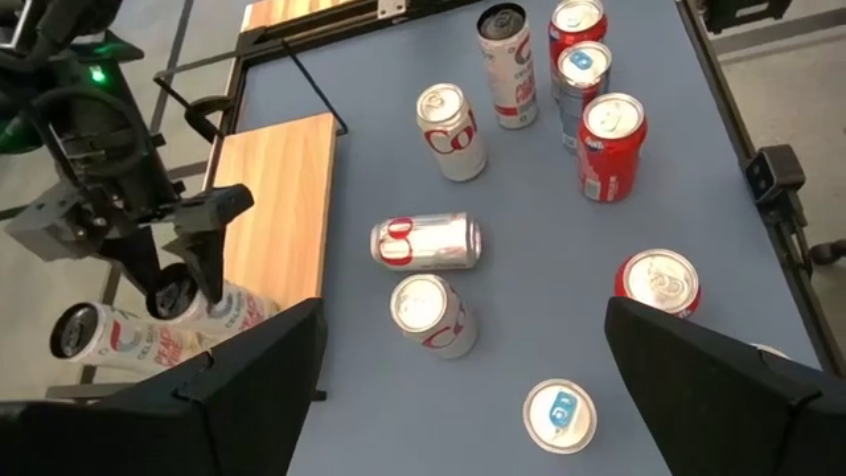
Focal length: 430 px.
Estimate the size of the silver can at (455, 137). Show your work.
Real span ≈ 12.9 cm
Edge pixels: (430, 87), (474, 176)
Span in the image = √((474 − 430)² + (176 − 87)²) = 99 px
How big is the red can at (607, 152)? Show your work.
Real span ≈ 12.4 cm
Edge pixels: (595, 200), (622, 94)
Span in the image = √((622 − 595)² + (200 − 94)²) = 109 px
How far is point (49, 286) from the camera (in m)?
1.807
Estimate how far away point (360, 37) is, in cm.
77.3
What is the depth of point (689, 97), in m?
0.539
